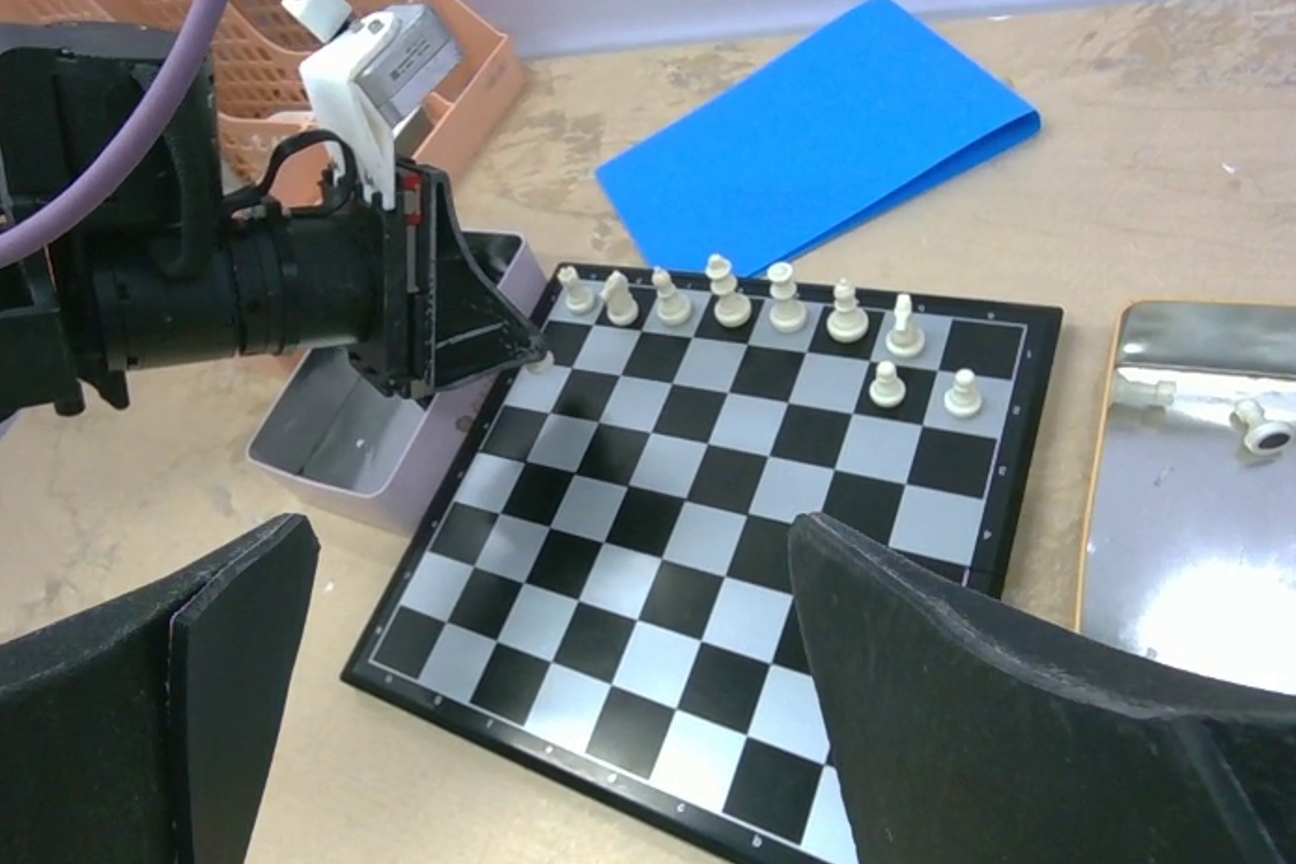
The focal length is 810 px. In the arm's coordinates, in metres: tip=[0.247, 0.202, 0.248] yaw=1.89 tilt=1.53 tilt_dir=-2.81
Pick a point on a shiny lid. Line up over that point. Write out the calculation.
Shiny lid: pixel (1190, 529)
Going straight down, the gripper lands at: (766, 793)
Offset right in the image ≈ 0.180 m
Offset up in the image ≈ 0.087 m
Image right, in the arm's axes = (cos(yaw), sin(yaw)) = (cos(1.89), sin(1.89)) = (-0.314, 0.949)
Image up, in the arm's axes = (-sin(yaw), cos(yaw)) = (-0.949, -0.314)
Move = offset right × image right + offset up × image up = 0.180 × (-0.314, 0.949) + 0.087 × (-0.949, -0.314) = (-0.139, 0.144) m
Goal = tip + move = (0.247, 0.202) + (-0.139, 0.144) = (0.108, 0.346) m
Distance to move = √((-0.139)² + 0.144²) = 0.200 m
Lined up before moving (within 0.02 m)? 0.200 ≥ 0.02, so no
